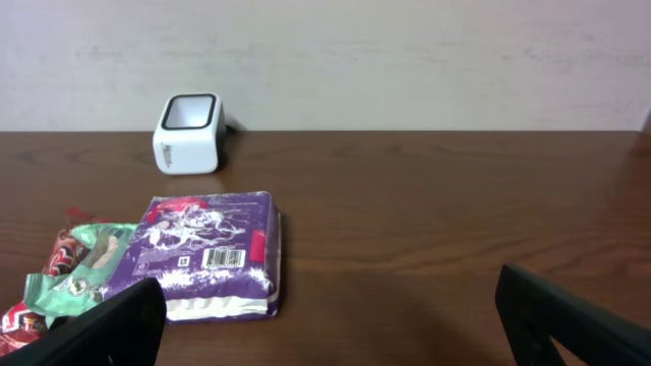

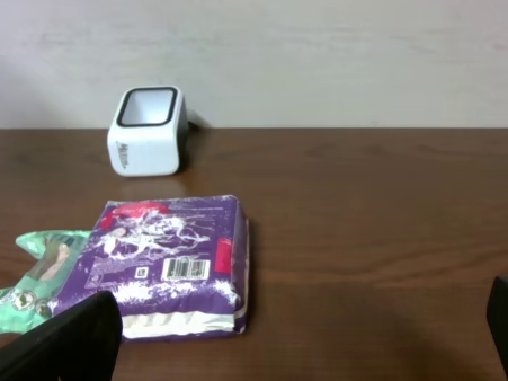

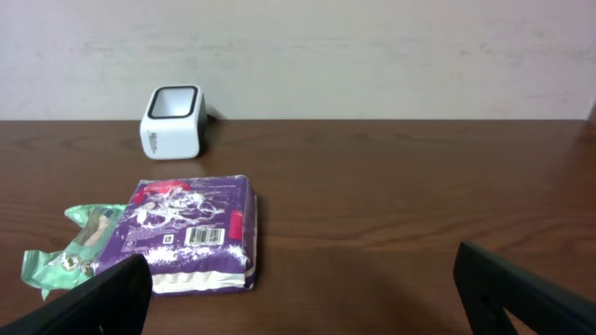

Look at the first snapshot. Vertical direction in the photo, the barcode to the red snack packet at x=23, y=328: down.
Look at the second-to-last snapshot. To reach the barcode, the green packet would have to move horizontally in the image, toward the right.
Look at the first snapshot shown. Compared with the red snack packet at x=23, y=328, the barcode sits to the right in the photo.
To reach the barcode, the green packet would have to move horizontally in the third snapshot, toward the right.
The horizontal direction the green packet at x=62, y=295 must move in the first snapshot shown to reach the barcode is right.
